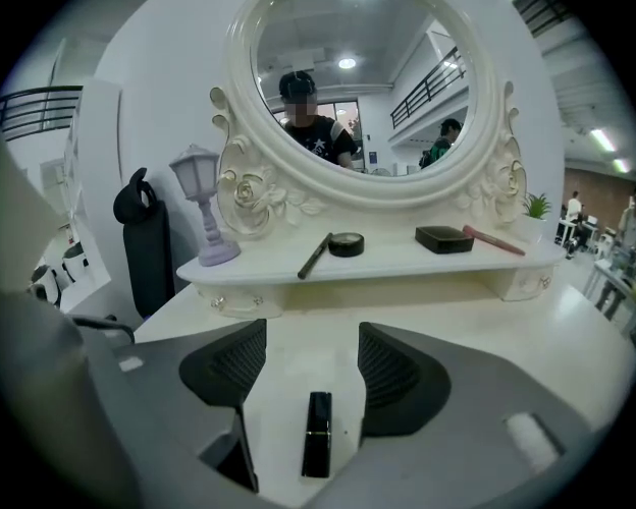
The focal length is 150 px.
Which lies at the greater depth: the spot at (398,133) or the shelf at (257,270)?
spot at (398,133)

